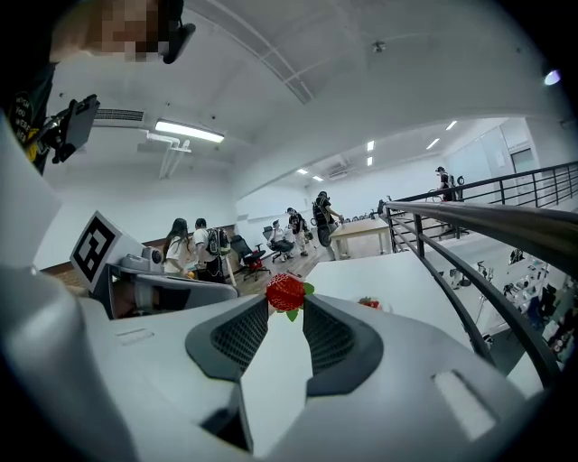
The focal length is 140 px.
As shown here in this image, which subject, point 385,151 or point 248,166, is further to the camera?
point 385,151

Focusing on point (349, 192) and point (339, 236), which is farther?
point (349, 192)

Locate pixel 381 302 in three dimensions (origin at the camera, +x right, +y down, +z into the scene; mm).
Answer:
(299, 238, 359)

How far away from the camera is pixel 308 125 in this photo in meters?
2.325

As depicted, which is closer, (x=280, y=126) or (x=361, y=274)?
(x=361, y=274)

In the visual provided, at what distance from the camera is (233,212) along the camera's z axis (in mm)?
3808

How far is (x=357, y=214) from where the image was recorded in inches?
250.69

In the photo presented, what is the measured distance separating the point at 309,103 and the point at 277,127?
0.864 meters

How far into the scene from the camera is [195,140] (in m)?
2.246

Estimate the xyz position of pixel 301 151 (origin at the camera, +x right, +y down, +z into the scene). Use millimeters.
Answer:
(249, -1586, 2538)

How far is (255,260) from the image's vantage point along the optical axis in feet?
10.245

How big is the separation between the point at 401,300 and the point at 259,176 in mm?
3425

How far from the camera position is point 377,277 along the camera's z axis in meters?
0.521

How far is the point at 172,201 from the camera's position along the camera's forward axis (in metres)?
2.486

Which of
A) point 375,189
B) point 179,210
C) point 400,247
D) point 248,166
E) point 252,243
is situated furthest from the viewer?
point 375,189

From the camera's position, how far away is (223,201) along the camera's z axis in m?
3.586

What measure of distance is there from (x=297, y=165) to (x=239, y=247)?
235.5 cm

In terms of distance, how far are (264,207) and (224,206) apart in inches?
63.66

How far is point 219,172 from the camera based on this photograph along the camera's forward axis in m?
3.522

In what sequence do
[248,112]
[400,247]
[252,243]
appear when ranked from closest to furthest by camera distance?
[400,247] → [248,112] → [252,243]

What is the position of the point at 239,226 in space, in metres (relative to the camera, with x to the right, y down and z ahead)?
(-1.452, -0.067, 3.896)

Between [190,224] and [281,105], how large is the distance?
10.712ft

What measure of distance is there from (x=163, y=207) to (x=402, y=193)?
28.096 ft
